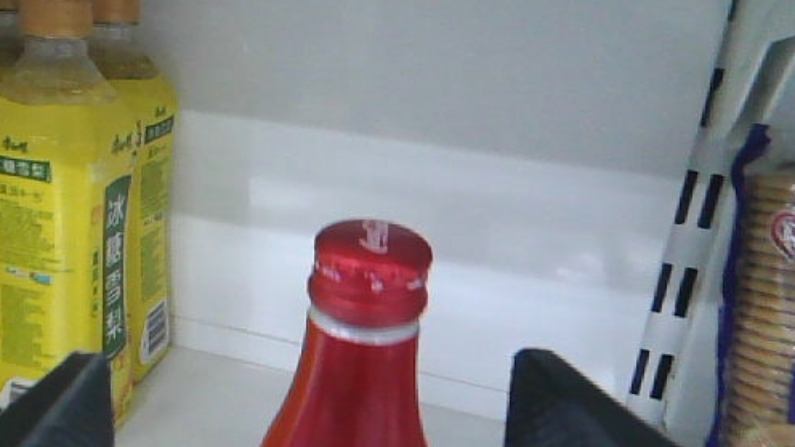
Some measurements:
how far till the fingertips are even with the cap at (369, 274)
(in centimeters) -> Something like 5.6 cm.
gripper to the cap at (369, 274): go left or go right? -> Hmm, right.
